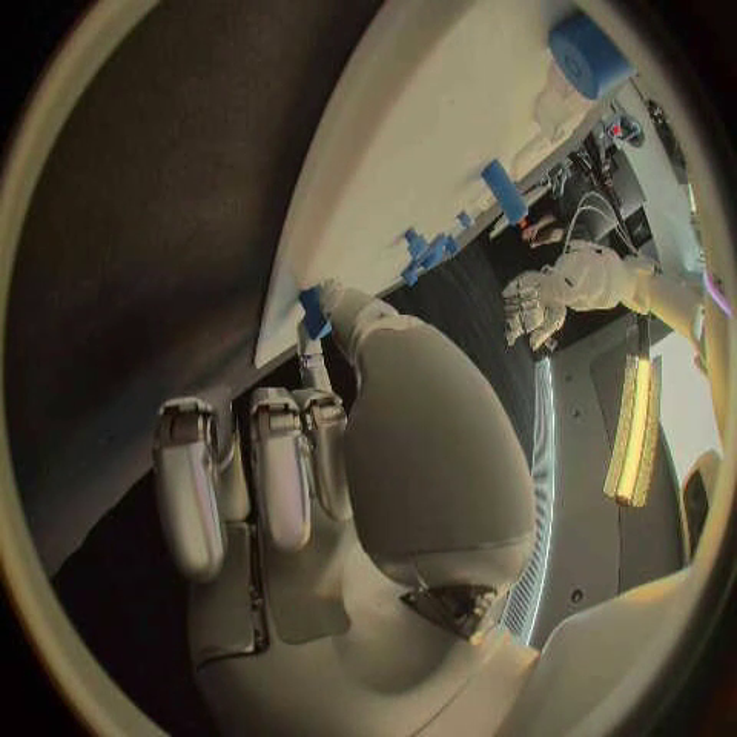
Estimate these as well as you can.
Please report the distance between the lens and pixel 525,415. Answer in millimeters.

1495 millimeters.

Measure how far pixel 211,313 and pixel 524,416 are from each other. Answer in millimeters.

2057 millimeters.

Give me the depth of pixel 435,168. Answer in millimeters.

71 millimeters.

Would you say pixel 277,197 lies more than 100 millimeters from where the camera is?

No.

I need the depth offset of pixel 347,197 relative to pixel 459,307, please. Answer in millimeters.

-1261 millimeters.

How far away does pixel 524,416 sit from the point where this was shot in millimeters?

1462 millimeters.

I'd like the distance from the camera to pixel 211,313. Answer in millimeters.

84 millimeters.

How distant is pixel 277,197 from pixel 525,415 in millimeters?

2105 millimeters.

